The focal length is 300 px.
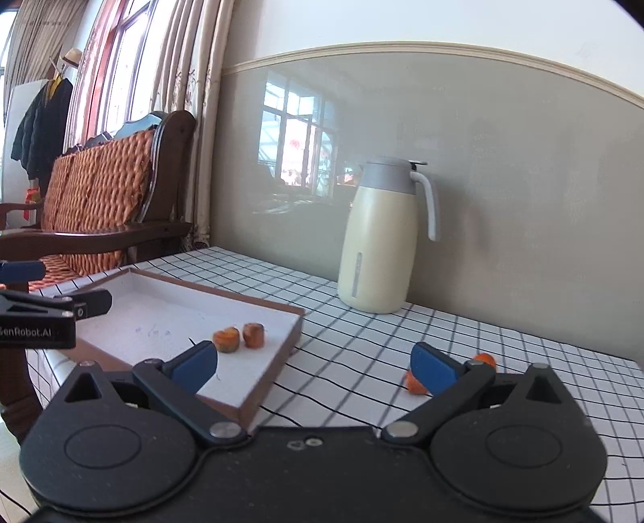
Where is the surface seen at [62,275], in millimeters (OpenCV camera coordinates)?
(-983, 11, 864)

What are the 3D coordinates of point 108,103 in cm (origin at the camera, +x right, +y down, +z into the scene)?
(-147.2, -121.4, 150.9)

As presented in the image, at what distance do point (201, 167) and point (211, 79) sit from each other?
28.0cm

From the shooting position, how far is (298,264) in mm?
764

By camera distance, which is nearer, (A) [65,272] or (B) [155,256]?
(B) [155,256]

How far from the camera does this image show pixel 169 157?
29.60 inches

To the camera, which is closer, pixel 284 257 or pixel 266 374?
pixel 266 374

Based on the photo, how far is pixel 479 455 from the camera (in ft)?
0.144

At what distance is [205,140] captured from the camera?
79.1 centimetres

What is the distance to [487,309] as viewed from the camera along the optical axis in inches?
21.63

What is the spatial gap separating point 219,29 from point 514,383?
1.060 metres

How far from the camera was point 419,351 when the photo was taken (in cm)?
12.4

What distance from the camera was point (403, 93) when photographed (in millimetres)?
547

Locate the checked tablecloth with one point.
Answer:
[362, 342]

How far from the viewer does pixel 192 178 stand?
0.827m

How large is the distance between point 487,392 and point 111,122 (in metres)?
2.341

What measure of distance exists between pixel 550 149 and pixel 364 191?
399 millimetres

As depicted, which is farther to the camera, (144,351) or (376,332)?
(376,332)
